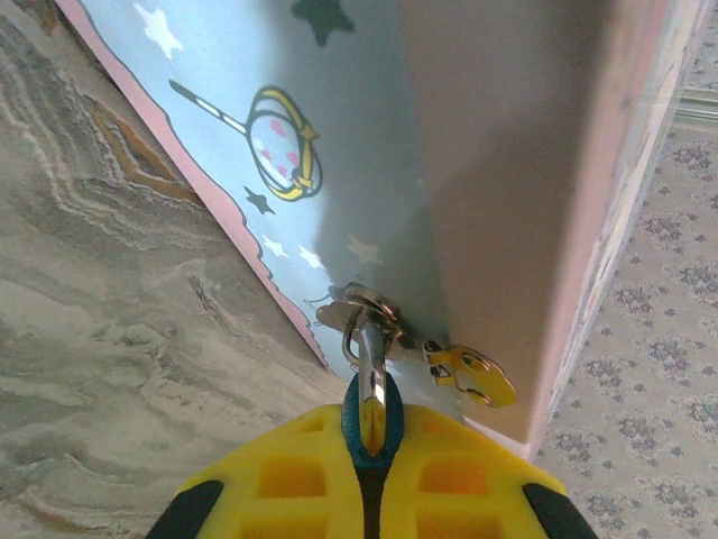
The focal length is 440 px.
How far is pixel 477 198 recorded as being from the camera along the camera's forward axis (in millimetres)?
52

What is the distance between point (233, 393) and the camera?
129mm

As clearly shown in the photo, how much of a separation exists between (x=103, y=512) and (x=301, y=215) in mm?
89

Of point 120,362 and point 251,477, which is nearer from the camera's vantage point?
point 251,477

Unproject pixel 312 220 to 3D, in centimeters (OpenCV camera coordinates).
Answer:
(-0.9, -0.9, 7.8)

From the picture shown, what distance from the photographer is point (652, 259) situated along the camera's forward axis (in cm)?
64.5

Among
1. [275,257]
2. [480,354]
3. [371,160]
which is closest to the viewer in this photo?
[371,160]

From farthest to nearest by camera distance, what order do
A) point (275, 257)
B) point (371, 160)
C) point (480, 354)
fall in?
point (275, 257) → point (480, 354) → point (371, 160)

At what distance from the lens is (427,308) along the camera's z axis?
3.05 inches

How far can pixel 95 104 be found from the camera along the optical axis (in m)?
0.07

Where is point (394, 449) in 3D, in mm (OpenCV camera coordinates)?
(5, 31, 76)

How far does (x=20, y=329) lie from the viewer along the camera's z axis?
0.250ft

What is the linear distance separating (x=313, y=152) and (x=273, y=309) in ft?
0.25

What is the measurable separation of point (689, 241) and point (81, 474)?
758mm

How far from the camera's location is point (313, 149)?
2.47 inches

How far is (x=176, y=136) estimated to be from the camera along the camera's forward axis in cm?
8.1

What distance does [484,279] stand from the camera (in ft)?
0.20

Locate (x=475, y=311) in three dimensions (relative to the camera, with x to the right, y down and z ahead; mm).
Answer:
(17, 7, 70)

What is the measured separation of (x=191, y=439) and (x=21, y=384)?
0.05 meters

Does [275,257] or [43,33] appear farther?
[275,257]

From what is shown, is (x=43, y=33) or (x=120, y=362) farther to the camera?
(x=120, y=362)

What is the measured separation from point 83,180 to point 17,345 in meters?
0.03

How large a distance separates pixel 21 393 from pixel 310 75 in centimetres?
7.8
